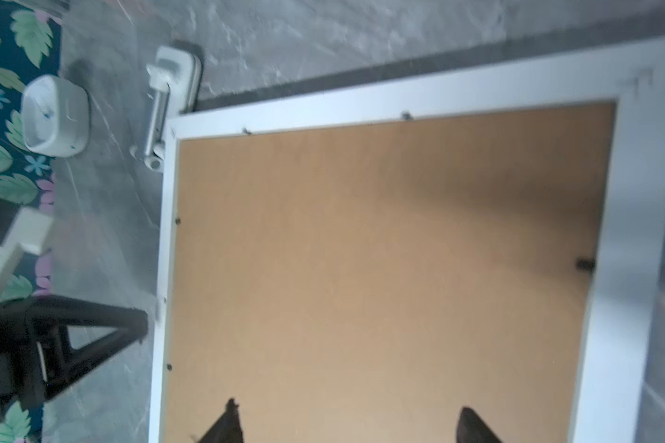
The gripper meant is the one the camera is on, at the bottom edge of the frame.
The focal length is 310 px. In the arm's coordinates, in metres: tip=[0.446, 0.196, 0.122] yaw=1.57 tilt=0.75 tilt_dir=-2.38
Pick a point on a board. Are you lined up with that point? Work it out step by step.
Board: at (387, 266)
Spot straight below the gripper: (438, 345)
Error right in the image ≈ -0.029 m
Error up in the image ≈ 0.042 m
Image right, in the arm's axes = (cos(yaw), sin(yaw)) = (cos(1.57), sin(1.57)) = (0.001, 1.000)
Image up, in the arm's axes = (-sin(yaw), cos(yaw)) = (-1.000, 0.001)
Move = error right · image right + error up · image up = -0.029 · (0.001, 1.000) + 0.042 · (-1.000, 0.001) = (-0.042, -0.029) m
New position = tip + move = (0.446, 0.196) + (-0.042, -0.029) = (0.404, 0.167) m
Length of the move = √((-0.042)² + (-0.029)²) = 0.051 m
Lined up (within 0.02 m)? 0.051 ≥ 0.02, so no
